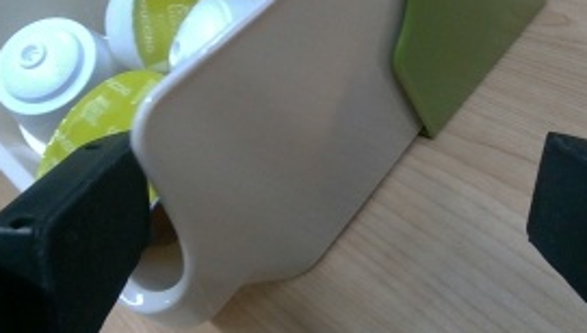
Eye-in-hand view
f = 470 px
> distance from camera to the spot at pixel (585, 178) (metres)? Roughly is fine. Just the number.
0.08
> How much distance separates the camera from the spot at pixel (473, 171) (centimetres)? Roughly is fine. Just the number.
19
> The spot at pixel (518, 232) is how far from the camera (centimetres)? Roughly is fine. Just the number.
17
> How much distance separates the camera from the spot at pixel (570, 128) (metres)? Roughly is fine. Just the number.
0.20
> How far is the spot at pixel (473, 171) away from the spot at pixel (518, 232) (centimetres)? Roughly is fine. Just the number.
3
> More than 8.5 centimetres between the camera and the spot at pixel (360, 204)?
Yep.
